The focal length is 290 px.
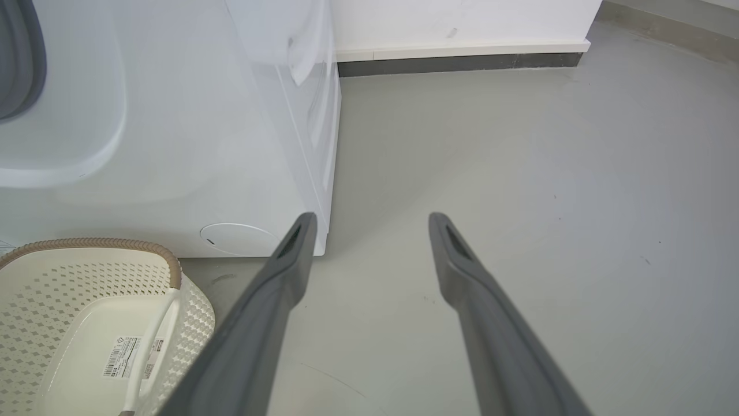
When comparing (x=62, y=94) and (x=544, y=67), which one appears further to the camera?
(x=544, y=67)

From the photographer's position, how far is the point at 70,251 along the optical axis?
0.375 meters

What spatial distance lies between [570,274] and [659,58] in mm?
848

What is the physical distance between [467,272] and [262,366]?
0.059 metres

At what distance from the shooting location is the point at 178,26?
0.593ft

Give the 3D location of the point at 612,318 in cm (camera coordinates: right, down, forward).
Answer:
(36.7, 17.0, 40.9)

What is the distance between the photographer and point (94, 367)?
407 mm

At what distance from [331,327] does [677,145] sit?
0.828 m

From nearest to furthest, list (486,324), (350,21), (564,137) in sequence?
(486,324), (564,137), (350,21)

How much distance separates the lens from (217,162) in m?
0.284

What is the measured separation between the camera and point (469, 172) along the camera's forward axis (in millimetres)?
593

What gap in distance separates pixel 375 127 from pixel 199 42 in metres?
0.530

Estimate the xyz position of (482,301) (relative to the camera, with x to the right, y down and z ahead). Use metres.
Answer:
(0.030, 0.025, 0.074)

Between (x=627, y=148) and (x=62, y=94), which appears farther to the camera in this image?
(x=627, y=148)

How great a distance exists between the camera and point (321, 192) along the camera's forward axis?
443 millimetres

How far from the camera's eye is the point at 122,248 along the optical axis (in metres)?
0.366

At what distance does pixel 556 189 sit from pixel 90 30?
0.681 metres

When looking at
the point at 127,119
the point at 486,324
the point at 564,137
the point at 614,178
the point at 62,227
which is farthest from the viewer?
the point at 564,137

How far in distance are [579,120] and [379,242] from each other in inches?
22.49

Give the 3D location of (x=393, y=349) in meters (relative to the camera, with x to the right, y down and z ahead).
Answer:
(0.038, 0.209, 0.410)

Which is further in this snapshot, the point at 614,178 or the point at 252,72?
the point at 614,178

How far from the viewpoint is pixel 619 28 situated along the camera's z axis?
2.985 feet

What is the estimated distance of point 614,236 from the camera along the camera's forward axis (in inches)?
19.12
